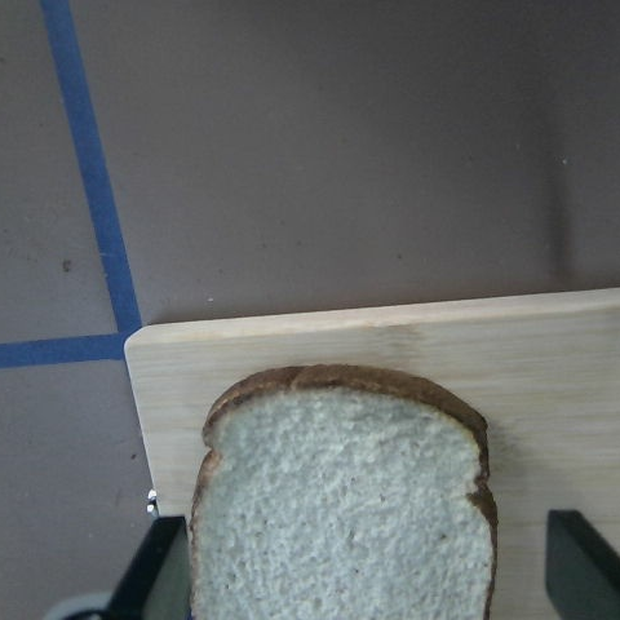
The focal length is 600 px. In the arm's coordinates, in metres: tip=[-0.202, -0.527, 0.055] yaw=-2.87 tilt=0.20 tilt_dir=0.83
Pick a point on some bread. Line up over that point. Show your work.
Bread: at (344, 504)
Spot straight below the gripper: (372, 478)
Offset right in the image ≈ -0.009 m
Offset up in the image ≈ -0.011 m
Image right, in the arm's axes = (cos(yaw), sin(yaw)) = (cos(-2.87), sin(-2.87)) = (-0.963, -0.268)
Image up, in the arm's axes = (-sin(yaw), cos(yaw)) = (0.268, -0.963)
Move = offset right · image right + offset up · image up = -0.009 · (-0.963, -0.268) + (-0.011) · (0.268, -0.963) = (0.006, 0.013) m
Goal = tip + move = (-0.202, -0.527) + (0.006, 0.013) = (-0.196, -0.514) m
Length of the move = √(0.006² + 0.013²) = 0.014 m
Lined up already (within 0.02 m)? 0.014 < 0.02, so yes
